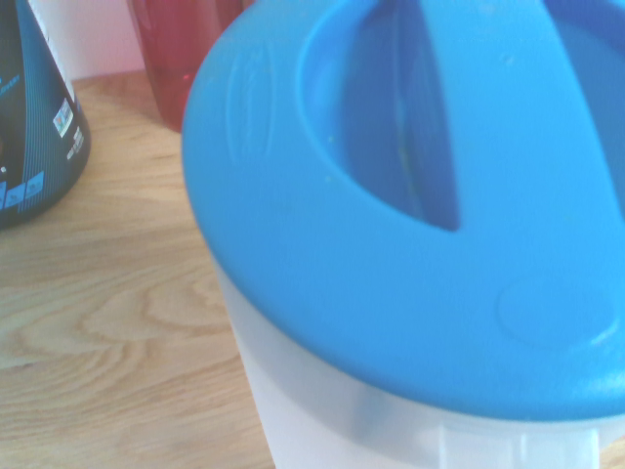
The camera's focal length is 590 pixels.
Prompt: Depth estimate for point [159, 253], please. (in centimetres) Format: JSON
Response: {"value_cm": 37.1}

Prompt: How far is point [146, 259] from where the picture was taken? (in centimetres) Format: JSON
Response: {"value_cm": 36.8}

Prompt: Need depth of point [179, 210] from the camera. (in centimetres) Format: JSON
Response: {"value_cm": 39.2}

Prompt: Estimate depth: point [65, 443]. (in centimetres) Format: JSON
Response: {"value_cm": 30.0}

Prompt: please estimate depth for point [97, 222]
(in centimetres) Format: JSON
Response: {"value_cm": 38.4}

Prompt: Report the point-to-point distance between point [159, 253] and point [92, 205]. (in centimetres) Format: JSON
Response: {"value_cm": 6.1}

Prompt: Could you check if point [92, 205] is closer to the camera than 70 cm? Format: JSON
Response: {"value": true}

